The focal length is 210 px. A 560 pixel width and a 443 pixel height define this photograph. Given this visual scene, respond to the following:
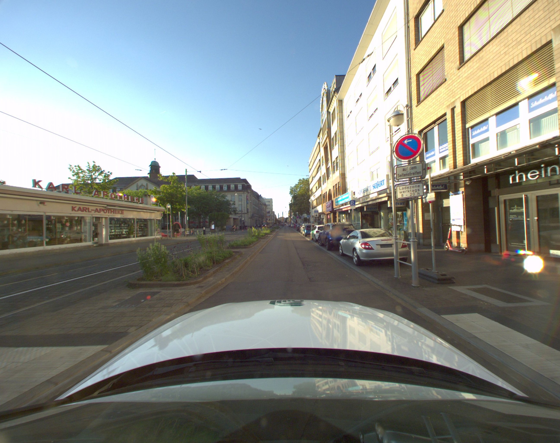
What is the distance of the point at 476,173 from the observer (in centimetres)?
838

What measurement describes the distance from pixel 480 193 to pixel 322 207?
29.9 meters

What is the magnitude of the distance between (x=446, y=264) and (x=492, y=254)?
9.67 feet

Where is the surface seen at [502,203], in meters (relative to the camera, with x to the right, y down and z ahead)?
(9.14, -0.71, 8.74)

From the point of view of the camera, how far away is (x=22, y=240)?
13.0 meters

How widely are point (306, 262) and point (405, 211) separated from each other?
9206 mm

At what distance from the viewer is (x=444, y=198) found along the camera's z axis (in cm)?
1167

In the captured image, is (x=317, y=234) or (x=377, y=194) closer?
(x=377, y=194)

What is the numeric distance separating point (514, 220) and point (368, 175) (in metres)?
10.9

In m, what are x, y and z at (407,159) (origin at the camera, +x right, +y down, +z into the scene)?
(2.99, -1.45, 5.08)

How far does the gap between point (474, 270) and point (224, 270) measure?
739 centimetres

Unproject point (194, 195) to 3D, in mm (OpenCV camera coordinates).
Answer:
(-28488, -7782, 66824)

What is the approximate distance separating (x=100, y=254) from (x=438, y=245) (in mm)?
20076

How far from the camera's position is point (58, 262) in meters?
9.67

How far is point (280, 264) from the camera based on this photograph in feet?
27.4

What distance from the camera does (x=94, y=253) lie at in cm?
1386

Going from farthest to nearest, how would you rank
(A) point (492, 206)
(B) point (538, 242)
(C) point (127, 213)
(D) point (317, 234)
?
1. (C) point (127, 213)
2. (D) point (317, 234)
3. (A) point (492, 206)
4. (B) point (538, 242)

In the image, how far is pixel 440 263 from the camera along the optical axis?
723 centimetres

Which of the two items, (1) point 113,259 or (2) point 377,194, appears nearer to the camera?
(1) point 113,259

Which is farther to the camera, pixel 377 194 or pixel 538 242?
pixel 377 194

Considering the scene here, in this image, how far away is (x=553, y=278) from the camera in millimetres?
4911

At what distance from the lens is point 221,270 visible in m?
6.78

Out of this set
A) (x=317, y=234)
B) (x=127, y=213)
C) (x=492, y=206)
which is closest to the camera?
(x=492, y=206)
